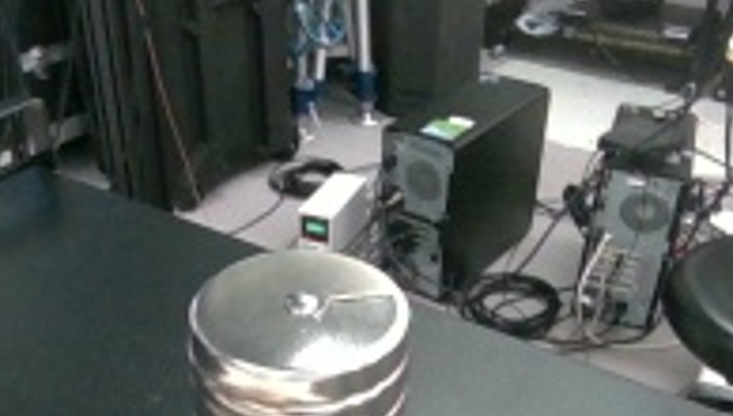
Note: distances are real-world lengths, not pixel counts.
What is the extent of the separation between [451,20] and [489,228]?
82.8 centimetres

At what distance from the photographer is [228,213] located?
1980 millimetres

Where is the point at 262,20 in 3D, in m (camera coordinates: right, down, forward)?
(-0.255, -0.448, 2.020)

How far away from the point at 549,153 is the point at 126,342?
2.111 meters

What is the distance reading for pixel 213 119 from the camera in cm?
196.4

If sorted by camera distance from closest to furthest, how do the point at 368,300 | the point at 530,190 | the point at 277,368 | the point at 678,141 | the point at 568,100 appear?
1. the point at 277,368
2. the point at 368,300
3. the point at 678,141
4. the point at 530,190
5. the point at 568,100

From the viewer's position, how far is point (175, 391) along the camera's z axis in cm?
24.4

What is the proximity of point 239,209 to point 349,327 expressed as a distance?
6.183 ft

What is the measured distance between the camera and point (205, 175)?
6.589ft

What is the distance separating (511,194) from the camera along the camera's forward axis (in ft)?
5.888

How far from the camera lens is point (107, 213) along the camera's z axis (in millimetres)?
338

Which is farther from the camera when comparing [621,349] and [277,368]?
[621,349]

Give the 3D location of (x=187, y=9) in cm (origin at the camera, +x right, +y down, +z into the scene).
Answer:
(-39.4, -42.9, 181.0)

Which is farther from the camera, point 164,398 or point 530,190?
point 530,190

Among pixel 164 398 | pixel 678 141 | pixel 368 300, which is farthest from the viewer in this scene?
pixel 678 141

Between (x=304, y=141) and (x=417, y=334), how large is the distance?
208.2cm

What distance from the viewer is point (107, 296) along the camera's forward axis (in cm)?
28.6

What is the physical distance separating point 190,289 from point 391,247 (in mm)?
1409

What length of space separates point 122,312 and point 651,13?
2.870m

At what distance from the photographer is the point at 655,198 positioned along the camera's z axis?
1505 mm

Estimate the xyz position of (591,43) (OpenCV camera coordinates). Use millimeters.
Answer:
(730, -532, 2828)

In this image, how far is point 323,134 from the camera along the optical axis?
2.379 meters
